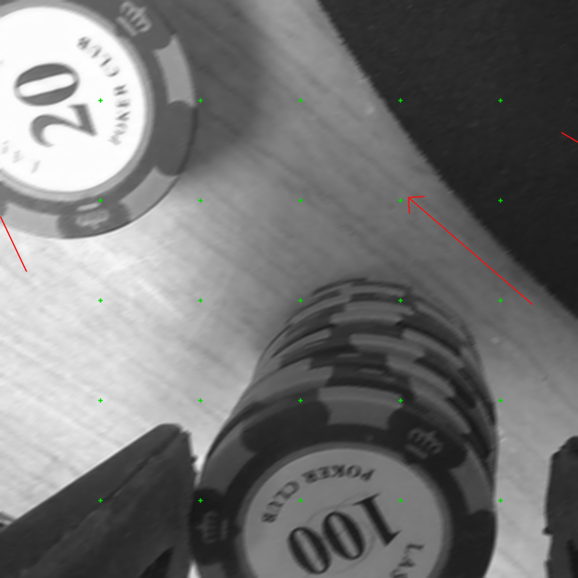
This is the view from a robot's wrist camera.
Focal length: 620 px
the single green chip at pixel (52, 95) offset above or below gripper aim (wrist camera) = 0.054 m up.
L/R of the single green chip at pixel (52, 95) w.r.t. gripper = Left.
